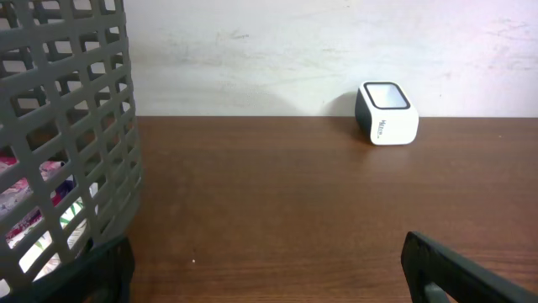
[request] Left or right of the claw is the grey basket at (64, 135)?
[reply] Left, I think.
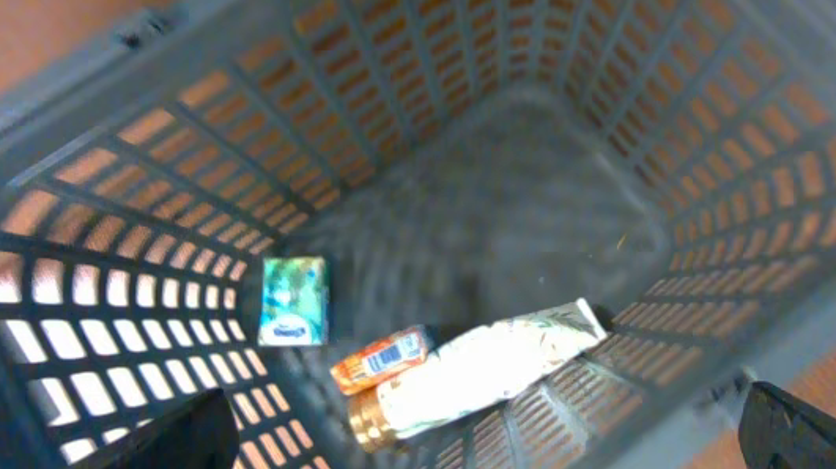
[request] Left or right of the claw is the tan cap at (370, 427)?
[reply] Left, I think.
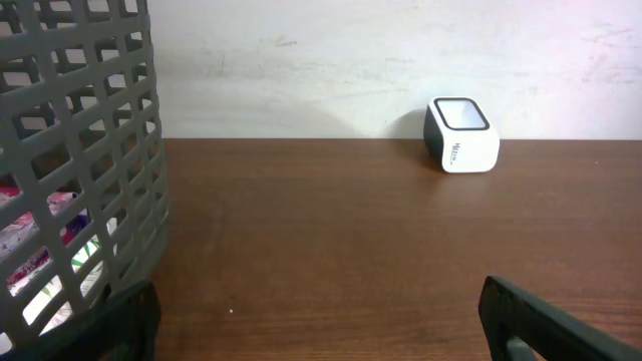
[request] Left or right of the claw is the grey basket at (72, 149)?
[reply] Left, I think.
